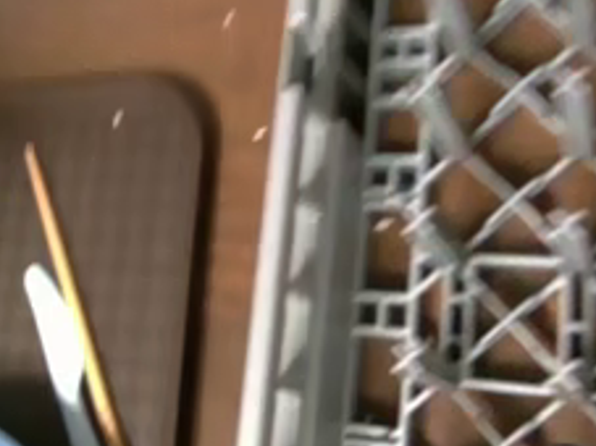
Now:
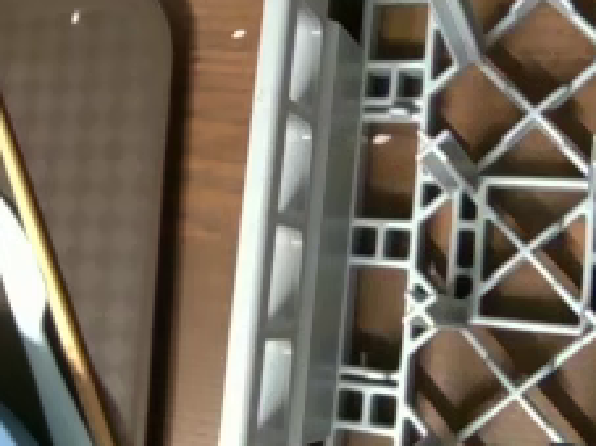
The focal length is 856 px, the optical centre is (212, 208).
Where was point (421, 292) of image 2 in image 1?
[416, 354]
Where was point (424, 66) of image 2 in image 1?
[417, 162]
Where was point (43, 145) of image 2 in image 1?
[85, 230]
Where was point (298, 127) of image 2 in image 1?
[307, 208]
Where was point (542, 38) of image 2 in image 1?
[521, 137]
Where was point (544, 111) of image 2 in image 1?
[522, 199]
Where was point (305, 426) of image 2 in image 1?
out of view
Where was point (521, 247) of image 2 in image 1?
[502, 318]
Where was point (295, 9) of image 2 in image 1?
[304, 109]
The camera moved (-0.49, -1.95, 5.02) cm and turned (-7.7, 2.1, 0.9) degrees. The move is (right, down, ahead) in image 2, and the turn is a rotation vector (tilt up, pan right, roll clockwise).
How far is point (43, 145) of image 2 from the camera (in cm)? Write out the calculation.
Same point in image 1: (85, 230)
Lens distortion: small
Corrected for the turn = (85, 230) rotated by (7.7, -2.1, -0.9) degrees = (51, 117)
Disparity in y = 117 − 145 = -28 px
Pixels from centre = 117 − 208 = -91 px
Depth = (focal length × move down − pixels from centre × move ahead) ÷ disparity = (856 × (-1.95) − (-91) × 5.02) ÷ (-28) = (-1669.2 − (-456.82)) ÷ (-28) = -1212.38 ÷ (-28) = 43.3 cm
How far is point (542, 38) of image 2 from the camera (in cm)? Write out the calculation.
Same point in image 1: (521, 137)
Lens distortion: small
Corrected for the turn = (521, 137) rotated by (7.7, -2.1, -0.9) degrees = (490, 16)
Disparity in x = 490 − 542 = -52 px
Pixels from centre = 490 − 212 = 278 px
Depth = (focal length × move right − pixels from centre × move ahead) ÷ disparity = (856 × (-0.49) − 278 × 5.02) ÷ (-52) = (-419.44 − 1395.56) ÷ (-52) = -1815 ÷ (-52) = 34.9 cm
